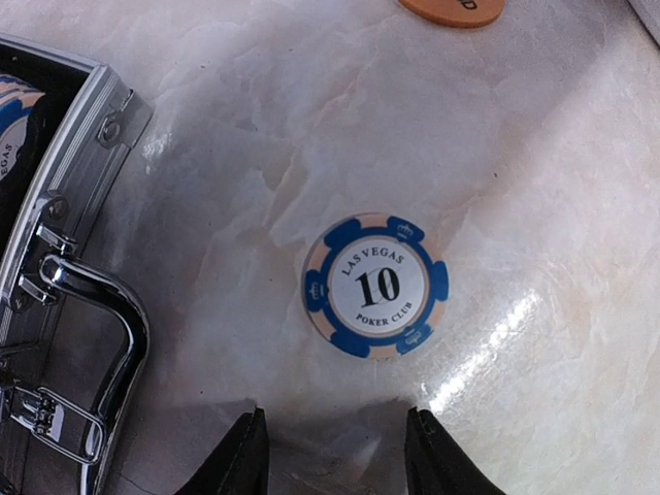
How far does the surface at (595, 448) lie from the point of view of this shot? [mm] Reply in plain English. The depth of the surface at (595, 448) is 94 millimeters.
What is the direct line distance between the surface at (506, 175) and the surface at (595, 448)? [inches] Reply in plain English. The segment joining the surface at (506, 175) and the surface at (595, 448) has a length of 4.1 inches.
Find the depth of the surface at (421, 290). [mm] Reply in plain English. The range from the camera to the surface at (421, 290) is 101 millimeters.
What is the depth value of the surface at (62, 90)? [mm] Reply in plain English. From the viewpoint of this photo, the surface at (62, 90) is 74 millimeters away.
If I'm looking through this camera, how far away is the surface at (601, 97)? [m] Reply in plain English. The distance between the lens and the surface at (601, 97) is 0.108 meters.
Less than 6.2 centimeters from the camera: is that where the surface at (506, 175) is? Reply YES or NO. NO
